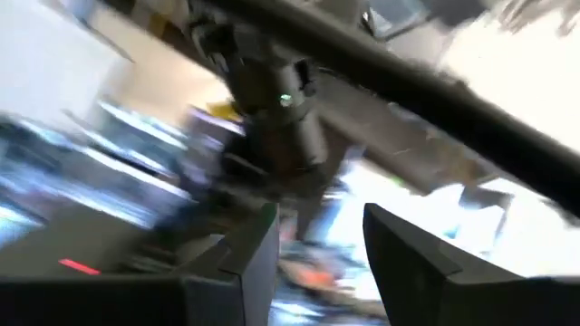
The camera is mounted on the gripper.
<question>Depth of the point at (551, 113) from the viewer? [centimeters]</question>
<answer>About 272 centimeters</answer>
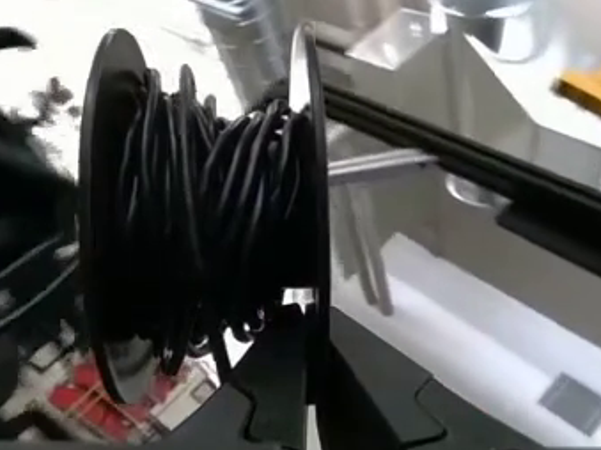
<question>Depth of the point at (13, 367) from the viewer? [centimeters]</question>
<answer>About 15 centimeters</answer>
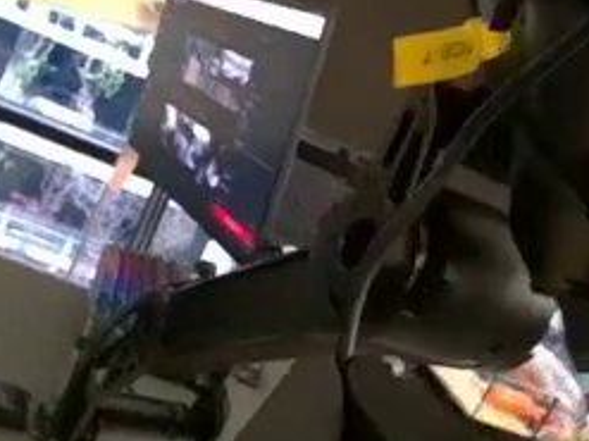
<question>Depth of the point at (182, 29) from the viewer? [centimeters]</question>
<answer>About 121 centimeters</answer>
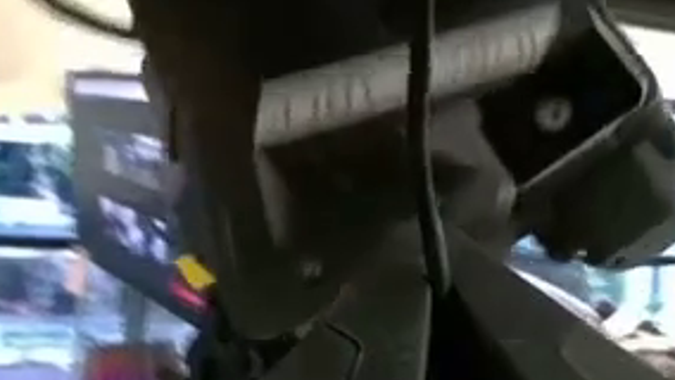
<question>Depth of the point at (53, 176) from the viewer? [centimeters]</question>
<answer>About 319 centimeters</answer>
